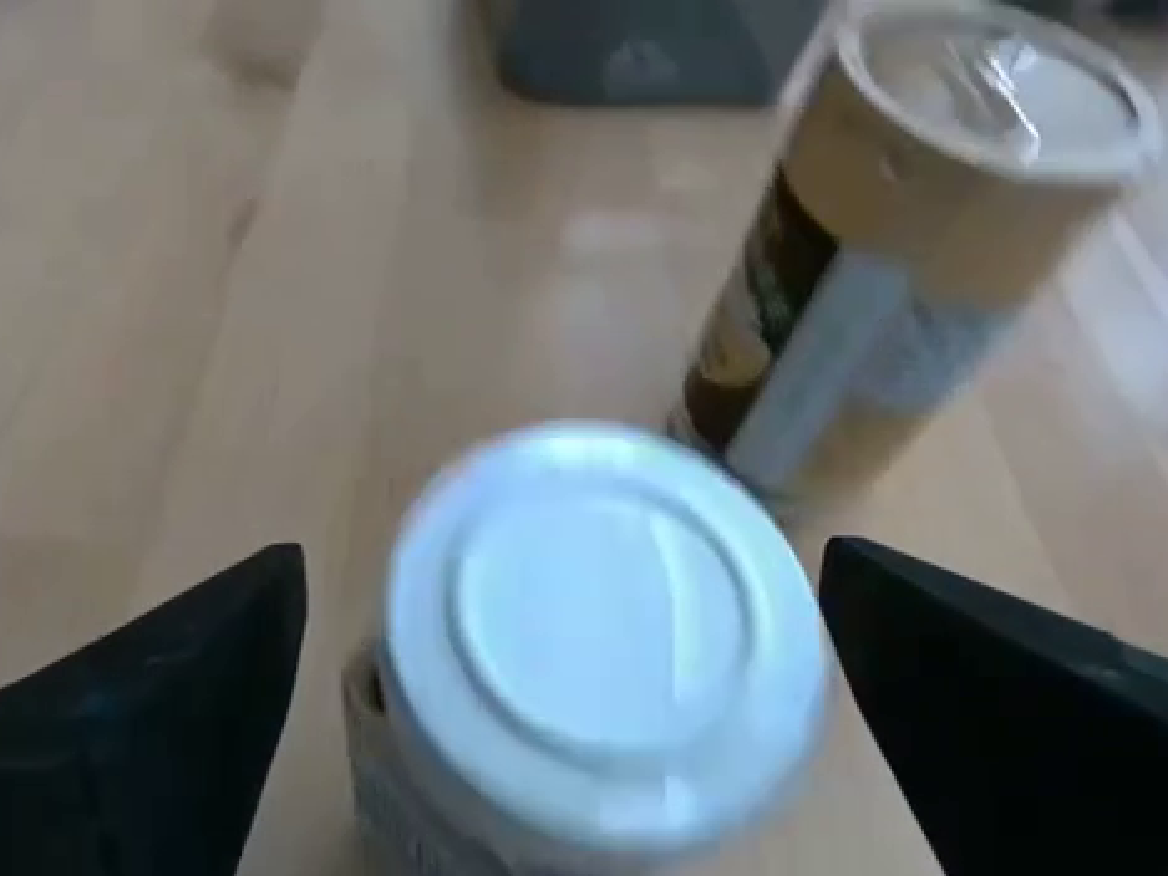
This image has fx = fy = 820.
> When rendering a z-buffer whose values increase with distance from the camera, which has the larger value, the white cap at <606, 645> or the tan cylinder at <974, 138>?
the tan cylinder
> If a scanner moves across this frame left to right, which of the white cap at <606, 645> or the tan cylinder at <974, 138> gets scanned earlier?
the white cap
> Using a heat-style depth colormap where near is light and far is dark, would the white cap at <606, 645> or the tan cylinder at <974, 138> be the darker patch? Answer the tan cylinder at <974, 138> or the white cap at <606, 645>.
the tan cylinder
